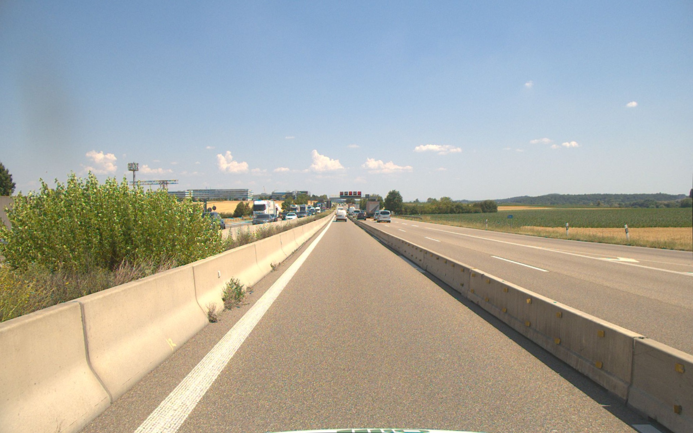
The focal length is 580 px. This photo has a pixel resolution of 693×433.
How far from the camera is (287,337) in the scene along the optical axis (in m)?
7.37

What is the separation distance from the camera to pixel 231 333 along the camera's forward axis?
24.6ft

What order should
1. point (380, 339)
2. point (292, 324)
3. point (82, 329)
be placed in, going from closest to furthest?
point (82, 329) → point (380, 339) → point (292, 324)

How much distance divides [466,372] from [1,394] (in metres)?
3.88

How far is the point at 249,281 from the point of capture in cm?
1208

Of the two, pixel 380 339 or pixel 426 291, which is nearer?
pixel 380 339

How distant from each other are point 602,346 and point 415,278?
877cm

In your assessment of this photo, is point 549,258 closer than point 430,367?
No

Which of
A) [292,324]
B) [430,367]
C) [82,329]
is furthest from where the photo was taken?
[292,324]

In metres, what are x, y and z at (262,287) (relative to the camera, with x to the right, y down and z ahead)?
(-1.89, 1.50, 12.29)

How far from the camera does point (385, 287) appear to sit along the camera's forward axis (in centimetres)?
1246

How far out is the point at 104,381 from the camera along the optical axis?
473 centimetres

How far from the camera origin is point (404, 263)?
60.2ft

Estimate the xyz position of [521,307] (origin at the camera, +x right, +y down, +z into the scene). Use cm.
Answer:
(231, 123, 796)

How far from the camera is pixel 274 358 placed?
6197 mm

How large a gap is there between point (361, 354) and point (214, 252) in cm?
453

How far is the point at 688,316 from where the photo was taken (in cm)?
915

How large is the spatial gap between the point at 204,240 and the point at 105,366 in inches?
188

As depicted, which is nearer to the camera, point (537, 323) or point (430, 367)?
point (430, 367)

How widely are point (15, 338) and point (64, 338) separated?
684 mm

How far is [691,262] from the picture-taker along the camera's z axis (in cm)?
2044

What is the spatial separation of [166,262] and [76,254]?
4.11 feet

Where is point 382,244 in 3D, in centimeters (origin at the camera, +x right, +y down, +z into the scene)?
(156, 152, 2987)
